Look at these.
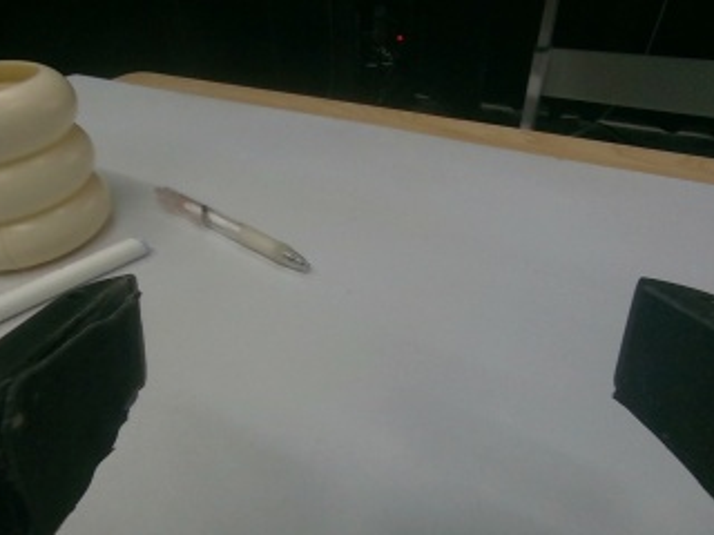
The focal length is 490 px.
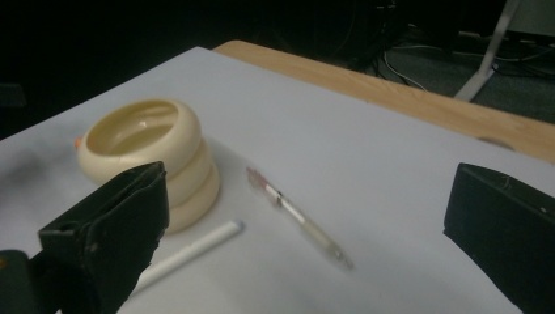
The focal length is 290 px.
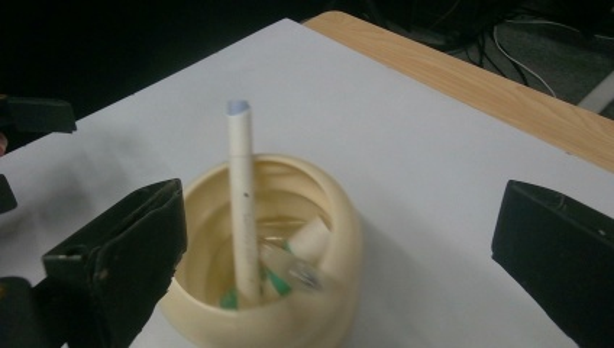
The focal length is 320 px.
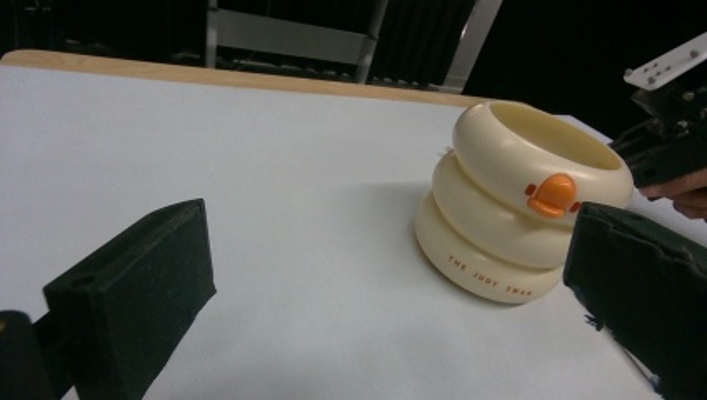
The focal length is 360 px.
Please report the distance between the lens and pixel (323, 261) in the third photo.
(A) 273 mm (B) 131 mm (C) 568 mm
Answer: B
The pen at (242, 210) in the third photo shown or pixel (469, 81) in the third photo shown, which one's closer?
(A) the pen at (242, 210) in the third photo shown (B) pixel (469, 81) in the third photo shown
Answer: A
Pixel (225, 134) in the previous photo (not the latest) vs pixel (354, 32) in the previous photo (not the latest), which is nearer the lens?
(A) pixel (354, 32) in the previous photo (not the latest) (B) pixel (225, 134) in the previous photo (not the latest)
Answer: B
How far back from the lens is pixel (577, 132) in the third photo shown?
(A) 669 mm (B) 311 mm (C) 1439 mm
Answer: B
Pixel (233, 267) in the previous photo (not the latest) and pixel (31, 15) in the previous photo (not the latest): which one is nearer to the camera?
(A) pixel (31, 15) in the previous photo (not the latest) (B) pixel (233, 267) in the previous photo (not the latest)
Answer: B
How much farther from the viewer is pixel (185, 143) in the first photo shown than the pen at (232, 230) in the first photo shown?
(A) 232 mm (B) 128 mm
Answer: B
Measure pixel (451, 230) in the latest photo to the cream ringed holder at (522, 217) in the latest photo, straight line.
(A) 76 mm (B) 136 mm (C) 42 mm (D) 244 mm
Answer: C
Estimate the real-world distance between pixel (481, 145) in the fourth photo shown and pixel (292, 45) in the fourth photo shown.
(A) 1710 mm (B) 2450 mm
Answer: A
